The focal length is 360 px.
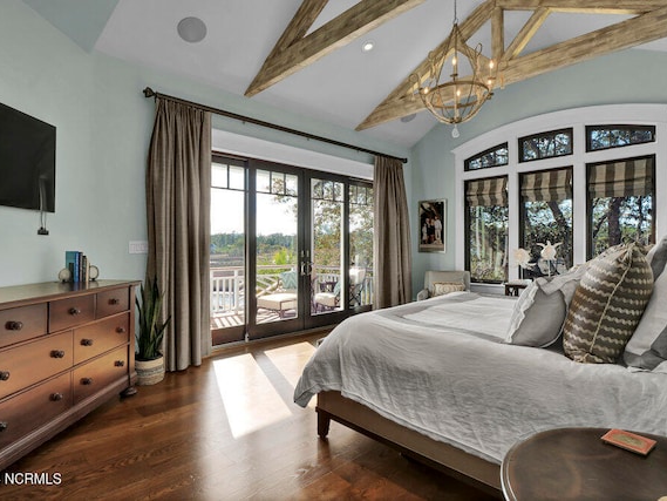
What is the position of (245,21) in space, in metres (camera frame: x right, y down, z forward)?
(-0.80, -2.08, 3.30)

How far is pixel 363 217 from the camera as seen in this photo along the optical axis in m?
5.53

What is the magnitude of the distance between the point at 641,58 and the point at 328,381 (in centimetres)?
488

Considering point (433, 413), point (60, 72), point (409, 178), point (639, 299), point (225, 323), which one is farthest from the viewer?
point (409, 178)

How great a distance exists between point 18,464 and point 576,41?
537 centimetres

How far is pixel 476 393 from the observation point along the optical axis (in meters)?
1.50

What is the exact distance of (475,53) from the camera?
2.53 meters

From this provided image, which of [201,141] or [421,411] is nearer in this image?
[421,411]

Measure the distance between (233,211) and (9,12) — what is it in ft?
7.47

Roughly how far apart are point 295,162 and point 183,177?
4.88 feet

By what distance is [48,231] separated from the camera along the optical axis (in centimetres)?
261

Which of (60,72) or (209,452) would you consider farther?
(60,72)

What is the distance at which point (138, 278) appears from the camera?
3.35 metres

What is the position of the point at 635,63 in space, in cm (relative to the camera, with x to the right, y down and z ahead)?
(336, -207, 406)

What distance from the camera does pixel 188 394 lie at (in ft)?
9.19

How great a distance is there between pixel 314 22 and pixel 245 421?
3523 millimetres

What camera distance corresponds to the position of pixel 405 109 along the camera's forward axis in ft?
15.0

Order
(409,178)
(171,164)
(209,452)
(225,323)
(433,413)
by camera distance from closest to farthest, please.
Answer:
(433,413), (209,452), (171,164), (225,323), (409,178)

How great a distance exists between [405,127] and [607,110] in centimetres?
248

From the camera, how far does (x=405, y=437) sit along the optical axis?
5.78 ft

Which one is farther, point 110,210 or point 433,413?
point 110,210

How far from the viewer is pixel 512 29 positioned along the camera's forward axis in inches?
172

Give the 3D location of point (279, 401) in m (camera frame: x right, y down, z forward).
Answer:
(-0.40, 1.11, 2.68)
